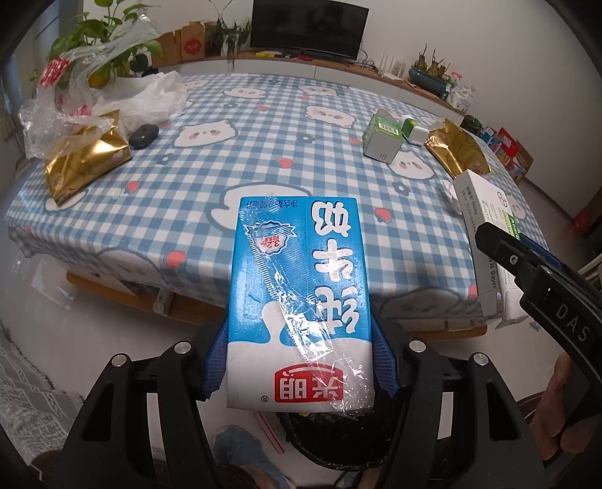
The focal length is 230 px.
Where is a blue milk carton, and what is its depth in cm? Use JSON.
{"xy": [300, 340], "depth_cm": 9.2}
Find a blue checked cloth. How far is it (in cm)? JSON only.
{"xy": [157, 221], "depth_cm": 22.0}
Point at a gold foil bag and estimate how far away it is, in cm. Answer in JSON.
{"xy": [450, 145], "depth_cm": 37.6}
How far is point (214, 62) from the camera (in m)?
1.08
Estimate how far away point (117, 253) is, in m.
0.20
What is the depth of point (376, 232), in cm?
25.1
